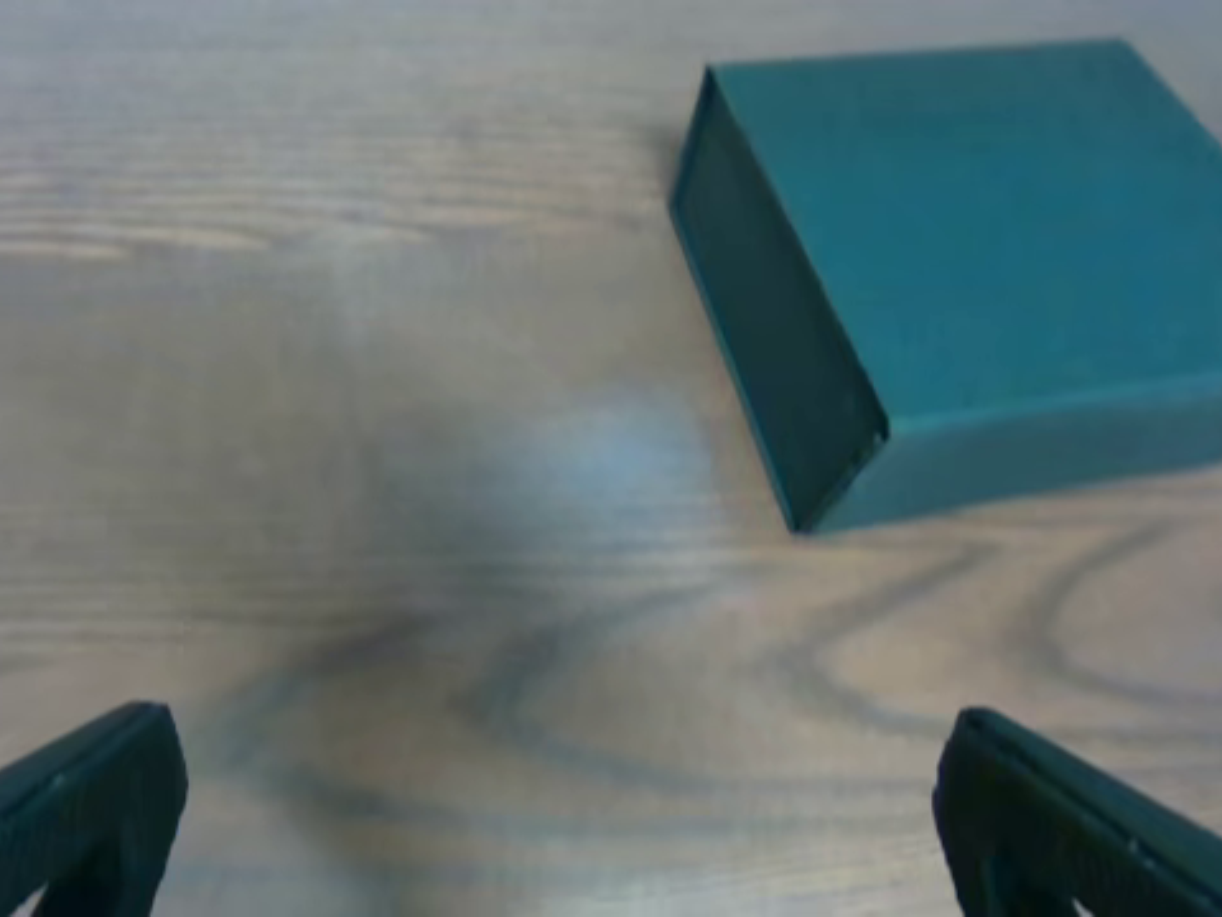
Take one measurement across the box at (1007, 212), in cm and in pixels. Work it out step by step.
Physical size ≈ 18.9 cm
Opposite edges: (977, 49), (1057, 485)
Apparent size = sqrt((1057 - 977)^2 + (485 - 49)^2) = 443 px
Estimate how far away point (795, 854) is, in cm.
27.2
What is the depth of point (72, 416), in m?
0.326
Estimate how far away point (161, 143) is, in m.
0.402
